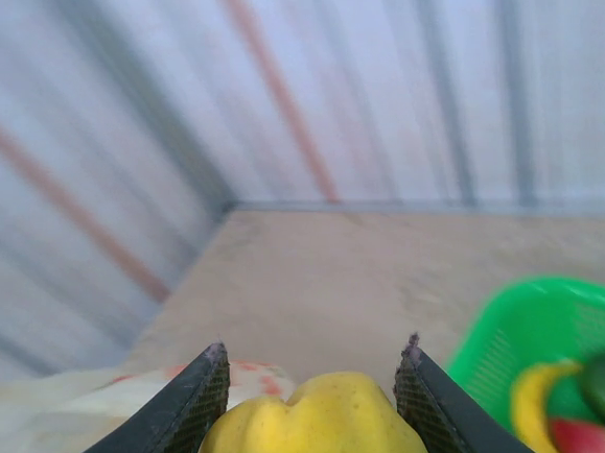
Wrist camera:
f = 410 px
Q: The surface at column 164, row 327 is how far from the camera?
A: around 748 mm
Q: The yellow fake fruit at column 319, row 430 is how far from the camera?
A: around 79 mm
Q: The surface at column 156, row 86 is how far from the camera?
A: around 810 mm
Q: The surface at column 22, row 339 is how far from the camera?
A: around 676 mm
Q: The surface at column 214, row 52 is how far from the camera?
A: around 686 mm
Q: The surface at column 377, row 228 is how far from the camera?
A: around 694 mm
